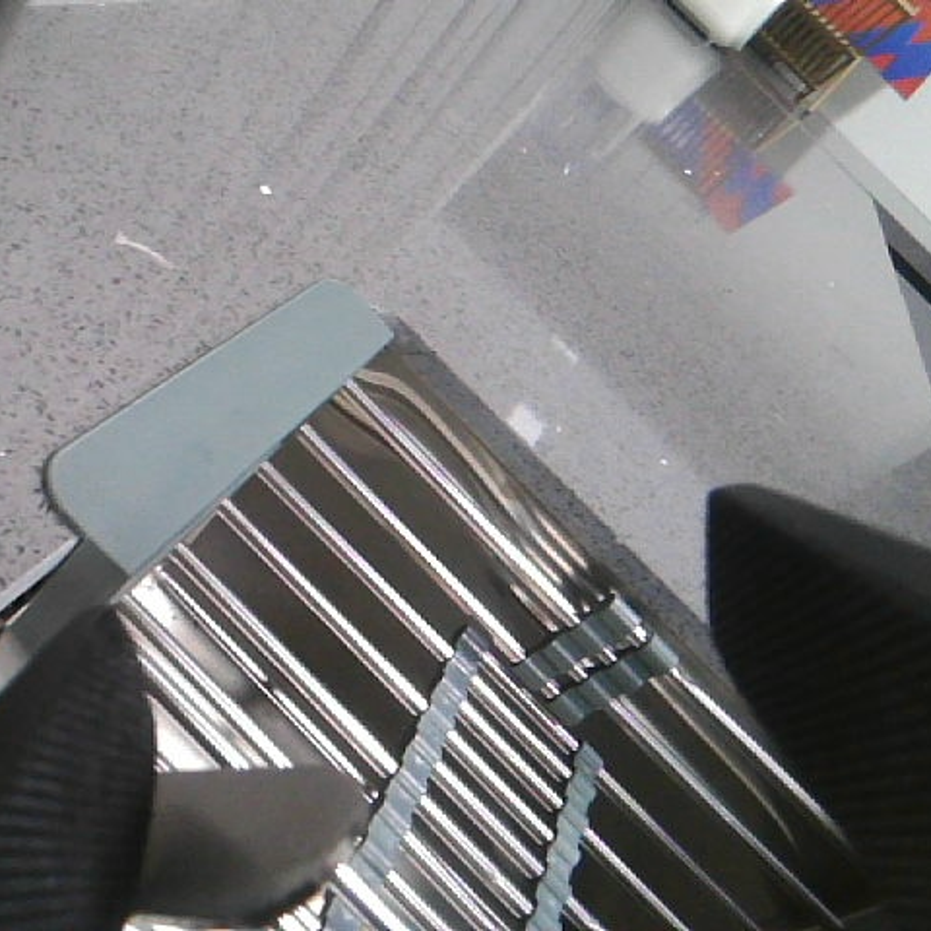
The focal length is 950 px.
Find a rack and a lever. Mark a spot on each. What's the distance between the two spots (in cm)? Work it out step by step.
Rack: pixel (509, 641), depth ≈ 38.4 cm
Lever: pixel (266, 836), depth ≈ 10.8 cm
Offset across the image ≈ 8.9 cm
Depth offset = 38.4 − 10.8 = 27.6 cm
Distance = √(offset across the image² + depth offset²) = √(8.9² + 27.6²) = 29.0 cm
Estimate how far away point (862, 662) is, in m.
0.087
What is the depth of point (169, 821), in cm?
10.7
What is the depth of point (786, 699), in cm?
10.1
